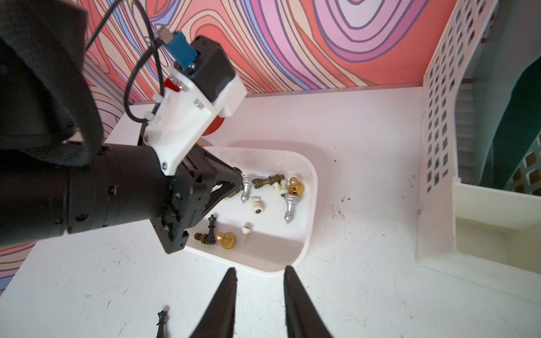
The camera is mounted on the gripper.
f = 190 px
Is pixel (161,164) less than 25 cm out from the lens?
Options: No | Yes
Yes
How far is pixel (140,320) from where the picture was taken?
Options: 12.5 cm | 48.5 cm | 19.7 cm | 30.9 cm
30.9 cm
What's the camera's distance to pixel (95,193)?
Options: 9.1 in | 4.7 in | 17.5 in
4.7 in
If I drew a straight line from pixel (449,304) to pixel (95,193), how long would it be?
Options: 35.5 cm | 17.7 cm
35.5 cm
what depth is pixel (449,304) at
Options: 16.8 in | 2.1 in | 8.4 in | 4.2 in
8.4 in
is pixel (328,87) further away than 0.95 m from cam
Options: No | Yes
No
